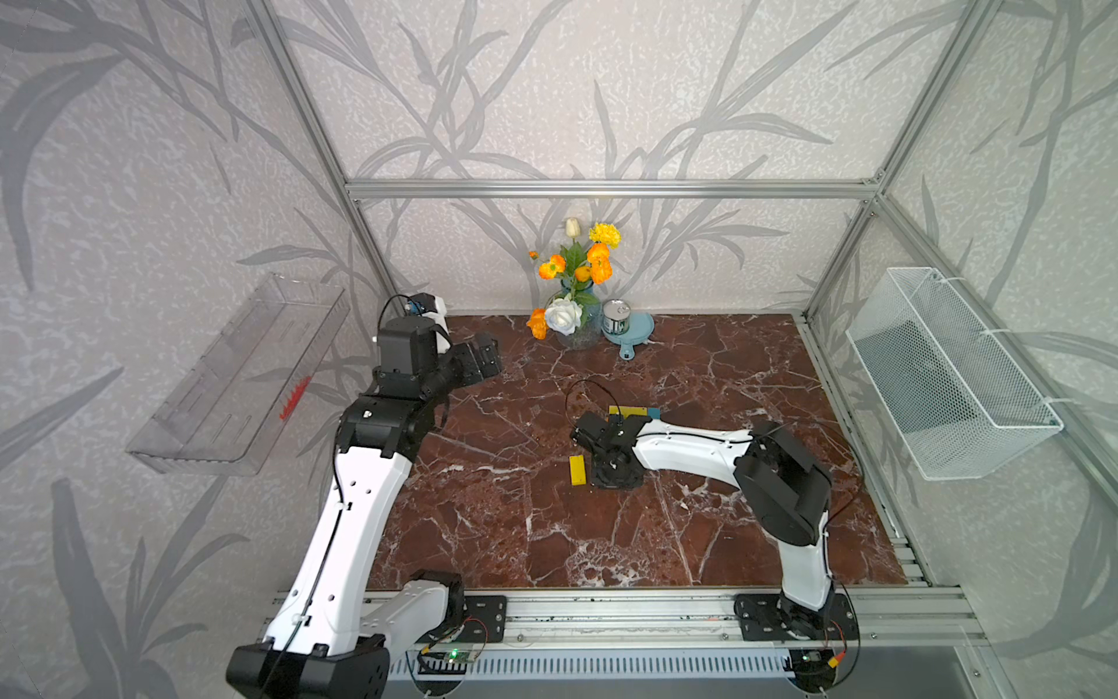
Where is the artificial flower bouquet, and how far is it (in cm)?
(587, 260), 78.6 cm
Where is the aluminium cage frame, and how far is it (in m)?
(362, 190), 0.951 m
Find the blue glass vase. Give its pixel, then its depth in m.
(576, 292), 1.016 m
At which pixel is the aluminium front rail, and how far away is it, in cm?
(933, 618), 76.4 cm
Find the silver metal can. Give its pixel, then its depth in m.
(616, 310), 1.163 m
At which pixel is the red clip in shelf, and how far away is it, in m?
(296, 396), 0.668 m
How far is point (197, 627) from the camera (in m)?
0.626
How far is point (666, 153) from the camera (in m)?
0.926
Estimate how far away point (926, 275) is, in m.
0.810
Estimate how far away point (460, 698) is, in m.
0.689
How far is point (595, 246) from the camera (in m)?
0.787
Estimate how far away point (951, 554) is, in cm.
80.5
